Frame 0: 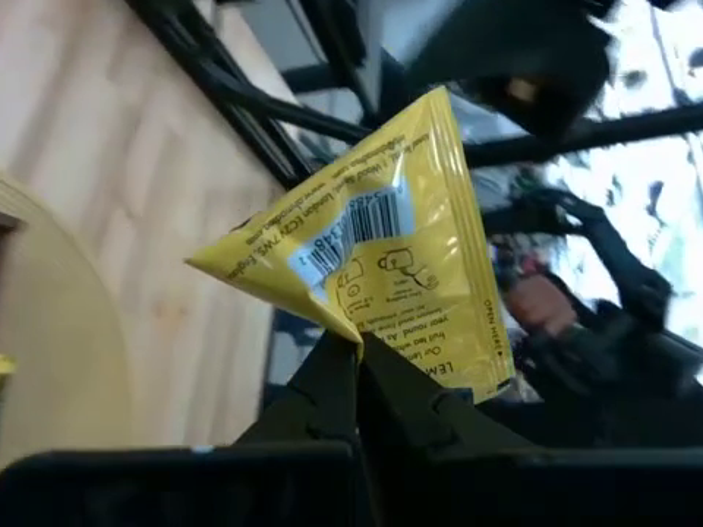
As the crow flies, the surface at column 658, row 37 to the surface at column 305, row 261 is 4.618 m.
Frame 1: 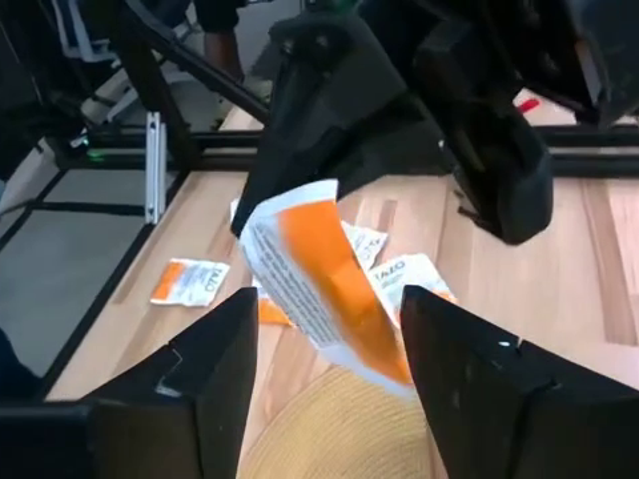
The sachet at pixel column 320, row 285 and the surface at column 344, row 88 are 0.062 m apart.
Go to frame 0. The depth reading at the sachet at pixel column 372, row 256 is 0.105 m.
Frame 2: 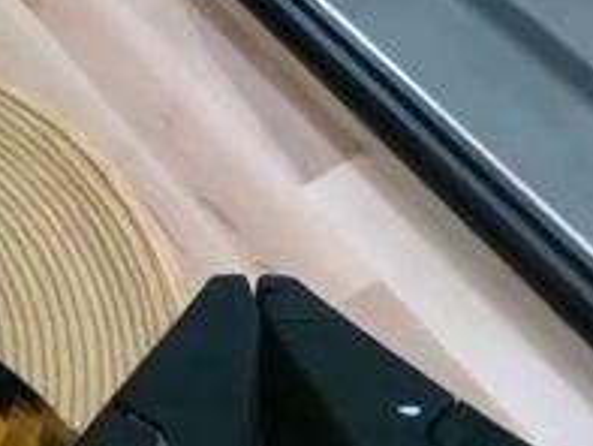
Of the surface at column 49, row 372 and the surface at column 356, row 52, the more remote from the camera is the surface at column 356, row 52.
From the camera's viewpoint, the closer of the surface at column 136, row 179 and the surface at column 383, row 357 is the surface at column 383, row 357.
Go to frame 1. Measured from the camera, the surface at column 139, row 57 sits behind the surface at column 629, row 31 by 0.419 m.
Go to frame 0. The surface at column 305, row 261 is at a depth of 0.098 m.
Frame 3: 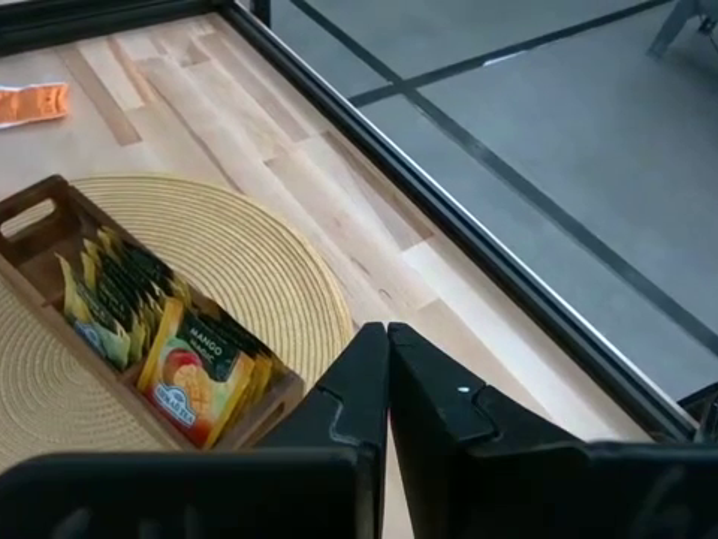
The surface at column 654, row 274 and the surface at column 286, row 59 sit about 1.547 m from each other.
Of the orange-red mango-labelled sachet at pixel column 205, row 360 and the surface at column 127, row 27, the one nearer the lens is the orange-red mango-labelled sachet at pixel column 205, row 360.
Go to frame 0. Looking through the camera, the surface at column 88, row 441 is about 0.381 m away.
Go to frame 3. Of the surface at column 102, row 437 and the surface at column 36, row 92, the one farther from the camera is the surface at column 36, row 92.
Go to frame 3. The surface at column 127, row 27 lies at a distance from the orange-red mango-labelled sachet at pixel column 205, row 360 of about 0.514 m.
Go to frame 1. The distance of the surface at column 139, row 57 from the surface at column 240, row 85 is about 0.129 m.
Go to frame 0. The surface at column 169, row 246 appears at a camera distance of 0.499 m.
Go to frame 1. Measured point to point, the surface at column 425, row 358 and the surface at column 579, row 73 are 0.086 m apart.
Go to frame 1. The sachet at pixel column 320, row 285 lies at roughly 0.115 m from the camera.
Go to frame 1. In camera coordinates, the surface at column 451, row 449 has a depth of 0.083 m.
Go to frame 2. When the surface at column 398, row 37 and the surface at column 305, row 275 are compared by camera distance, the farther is the surface at column 398, row 37.
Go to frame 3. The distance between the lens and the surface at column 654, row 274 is 1.651 m.
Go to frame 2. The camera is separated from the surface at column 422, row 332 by 0.407 m.
